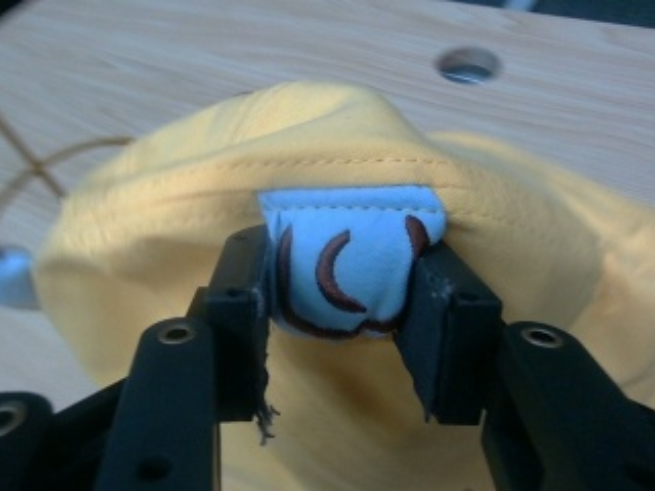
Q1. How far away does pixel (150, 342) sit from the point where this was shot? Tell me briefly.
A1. Somewhere near 0.066 meters.

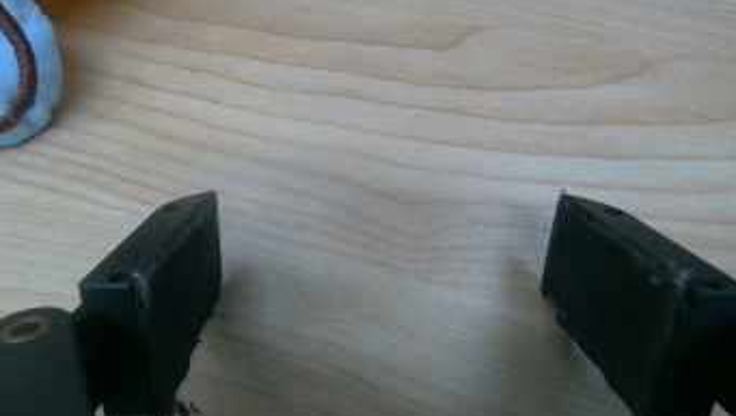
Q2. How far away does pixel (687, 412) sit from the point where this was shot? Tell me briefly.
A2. Somewhere near 0.069 meters.

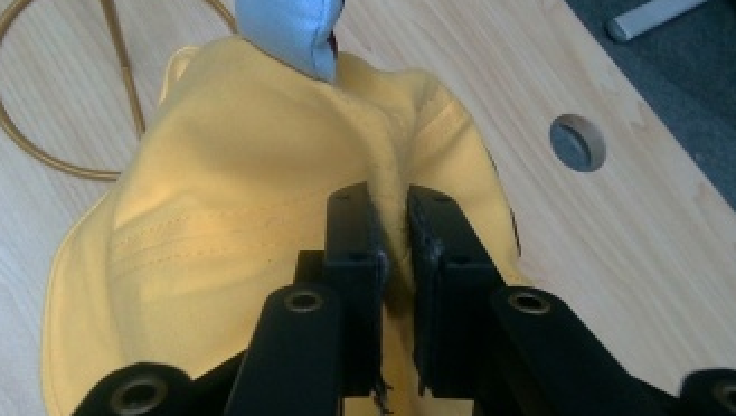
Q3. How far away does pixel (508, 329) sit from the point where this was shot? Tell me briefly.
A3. Somewhere near 0.068 meters.

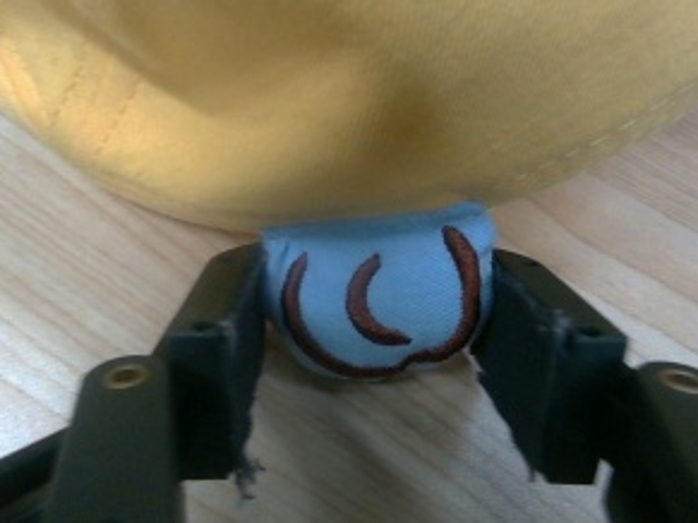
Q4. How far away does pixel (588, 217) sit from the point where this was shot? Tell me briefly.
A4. Somewhere near 0.133 meters.

